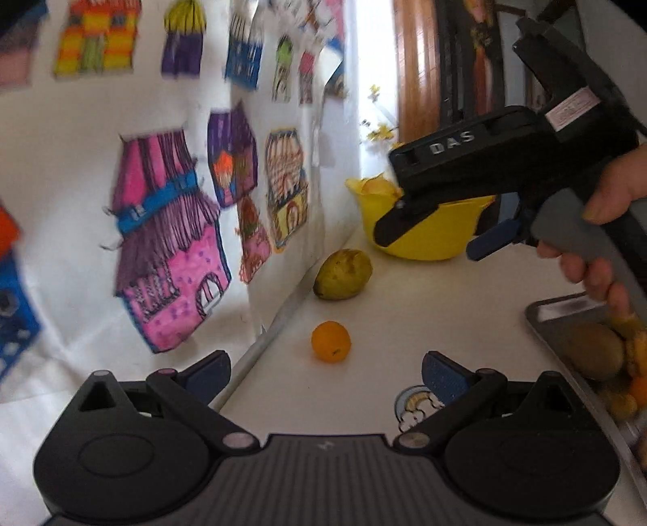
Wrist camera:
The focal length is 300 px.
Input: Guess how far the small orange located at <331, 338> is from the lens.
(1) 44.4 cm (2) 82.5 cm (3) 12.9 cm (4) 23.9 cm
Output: 4
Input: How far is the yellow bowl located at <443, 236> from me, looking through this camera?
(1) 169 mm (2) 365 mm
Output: 2
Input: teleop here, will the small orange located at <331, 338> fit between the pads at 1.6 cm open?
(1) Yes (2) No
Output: 2
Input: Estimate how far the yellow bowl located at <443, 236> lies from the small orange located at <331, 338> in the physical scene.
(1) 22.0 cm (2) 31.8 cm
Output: 1
